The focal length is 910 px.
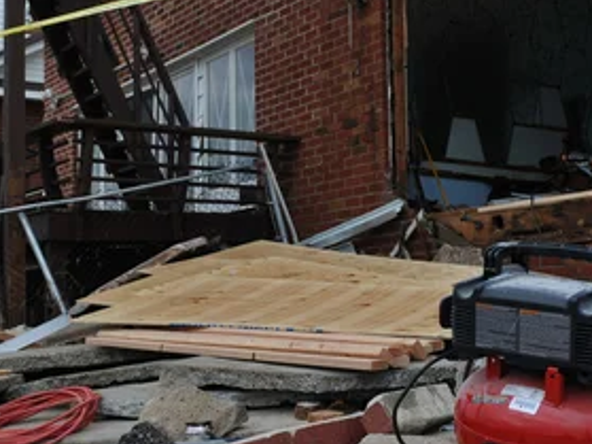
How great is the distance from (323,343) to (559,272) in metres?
3.10

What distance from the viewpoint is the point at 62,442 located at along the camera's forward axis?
3865 millimetres

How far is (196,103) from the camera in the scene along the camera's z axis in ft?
36.9

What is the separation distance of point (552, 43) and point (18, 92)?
5.81 metres

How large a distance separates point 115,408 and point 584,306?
2.88 meters

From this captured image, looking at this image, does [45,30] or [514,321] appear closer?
[514,321]

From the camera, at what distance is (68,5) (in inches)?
345

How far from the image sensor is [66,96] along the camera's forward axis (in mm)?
13770

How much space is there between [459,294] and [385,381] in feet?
5.75

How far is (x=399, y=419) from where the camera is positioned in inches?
118

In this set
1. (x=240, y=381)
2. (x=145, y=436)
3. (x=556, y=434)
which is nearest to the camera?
(x=556, y=434)

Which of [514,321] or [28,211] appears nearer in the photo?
[514,321]

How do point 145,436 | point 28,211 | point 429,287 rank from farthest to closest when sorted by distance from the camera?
point 28,211 > point 429,287 > point 145,436

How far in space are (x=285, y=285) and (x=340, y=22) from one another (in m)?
3.65

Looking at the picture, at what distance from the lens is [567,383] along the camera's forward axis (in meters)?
2.10

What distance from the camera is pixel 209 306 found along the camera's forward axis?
17.4 feet

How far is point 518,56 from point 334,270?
4.94 meters

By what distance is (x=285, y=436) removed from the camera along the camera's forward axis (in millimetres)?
2907

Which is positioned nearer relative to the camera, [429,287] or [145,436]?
[145,436]

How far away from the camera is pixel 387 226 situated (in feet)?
26.5

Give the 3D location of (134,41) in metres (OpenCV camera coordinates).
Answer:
(-1.61, -1.79, 9.18)

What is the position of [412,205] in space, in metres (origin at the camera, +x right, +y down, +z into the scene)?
(1.04, -0.15, 8.06)

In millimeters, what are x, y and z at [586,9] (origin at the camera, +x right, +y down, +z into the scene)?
(3346, -2436, 10500)
